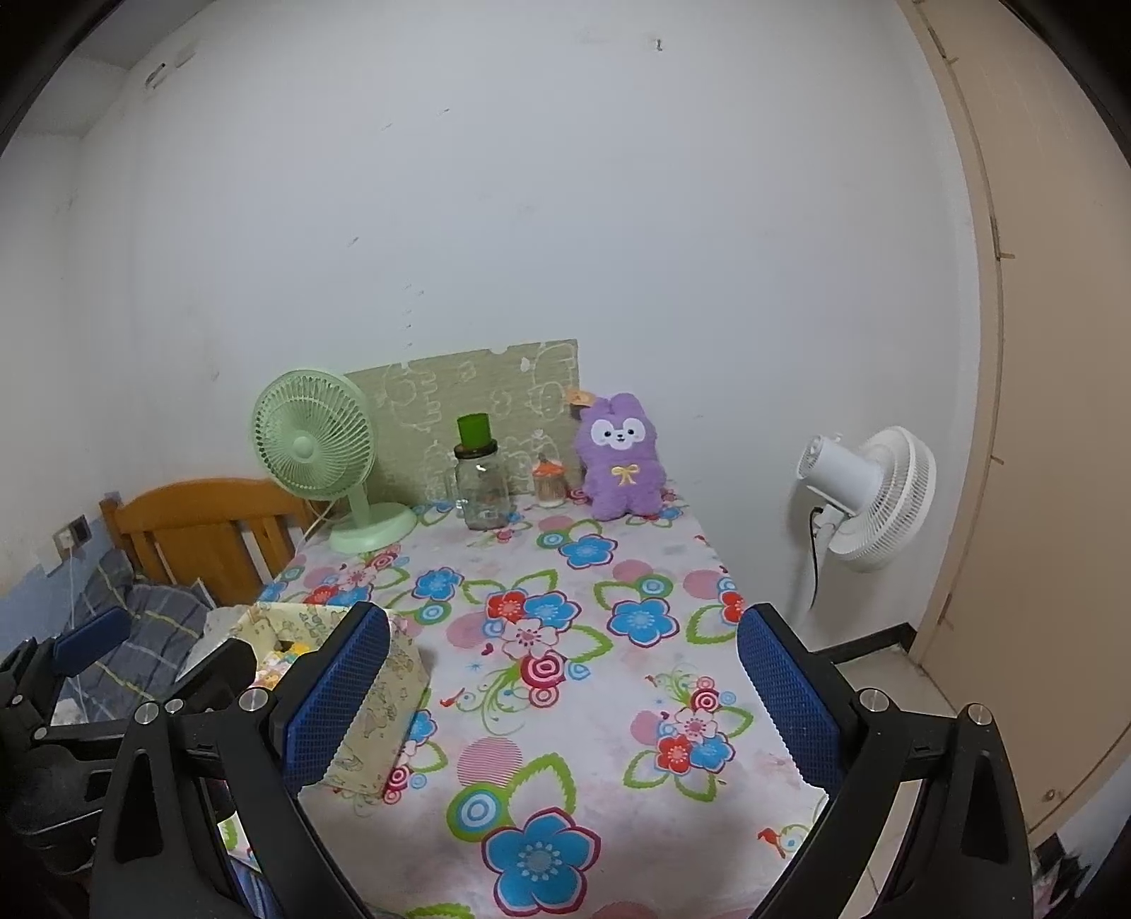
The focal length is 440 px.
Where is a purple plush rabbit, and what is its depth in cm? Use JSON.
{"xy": [623, 460], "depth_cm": 69.6}
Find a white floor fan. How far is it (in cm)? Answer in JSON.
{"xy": [870, 495], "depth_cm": 64.3}
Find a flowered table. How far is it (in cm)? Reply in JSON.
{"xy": [601, 693], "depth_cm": 37.8}
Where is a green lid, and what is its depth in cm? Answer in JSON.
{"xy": [473, 431], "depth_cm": 67.1}
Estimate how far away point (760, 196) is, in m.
0.632
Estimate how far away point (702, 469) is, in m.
0.840
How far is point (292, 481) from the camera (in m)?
0.594
